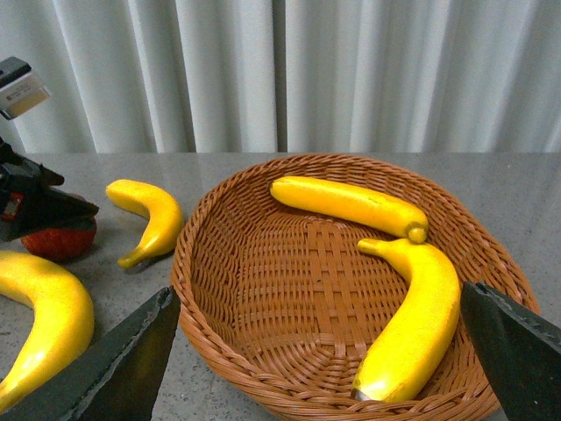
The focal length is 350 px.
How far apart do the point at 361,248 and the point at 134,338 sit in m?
0.297

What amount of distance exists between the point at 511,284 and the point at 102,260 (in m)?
0.377

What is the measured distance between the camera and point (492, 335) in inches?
3.37

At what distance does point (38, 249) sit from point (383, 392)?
344 millimetres

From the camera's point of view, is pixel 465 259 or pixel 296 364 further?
pixel 465 259

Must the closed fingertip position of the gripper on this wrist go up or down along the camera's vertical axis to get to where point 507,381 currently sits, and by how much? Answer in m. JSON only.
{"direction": "down", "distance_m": 0.017}

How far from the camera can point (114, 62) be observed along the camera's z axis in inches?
23.58

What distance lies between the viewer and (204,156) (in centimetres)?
64.0

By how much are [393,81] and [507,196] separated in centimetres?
27.4

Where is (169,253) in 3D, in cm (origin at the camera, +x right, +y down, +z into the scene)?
(-12.2, 4.3, 38.1)

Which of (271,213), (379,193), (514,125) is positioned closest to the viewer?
(379,193)

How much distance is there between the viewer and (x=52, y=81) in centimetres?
62.5

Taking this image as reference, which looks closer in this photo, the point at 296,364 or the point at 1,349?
the point at 296,364

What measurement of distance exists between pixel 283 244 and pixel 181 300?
16.6 cm

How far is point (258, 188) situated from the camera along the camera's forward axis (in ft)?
1.353

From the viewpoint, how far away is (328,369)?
24.4 centimetres

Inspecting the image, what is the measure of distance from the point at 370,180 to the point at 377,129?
27.6 cm

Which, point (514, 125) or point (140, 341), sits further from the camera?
point (514, 125)

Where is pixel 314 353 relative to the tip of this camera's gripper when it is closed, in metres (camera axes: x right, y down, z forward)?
(0.016, 0.079, 0.154)

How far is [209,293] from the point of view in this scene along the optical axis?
27.5cm

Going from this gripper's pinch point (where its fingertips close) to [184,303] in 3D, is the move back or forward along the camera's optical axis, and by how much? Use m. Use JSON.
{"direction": "forward", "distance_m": 0.119}

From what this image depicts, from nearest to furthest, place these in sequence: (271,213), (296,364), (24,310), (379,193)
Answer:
(296,364)
(24,310)
(379,193)
(271,213)

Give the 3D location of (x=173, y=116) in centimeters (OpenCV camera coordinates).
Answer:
(-20.0, -18.4, 65.0)

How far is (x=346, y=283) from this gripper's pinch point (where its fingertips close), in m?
0.228

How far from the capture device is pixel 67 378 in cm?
6.7

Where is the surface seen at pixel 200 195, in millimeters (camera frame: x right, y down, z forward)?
(-117, -28, 505)

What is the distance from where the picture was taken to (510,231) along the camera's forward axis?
1.344 ft
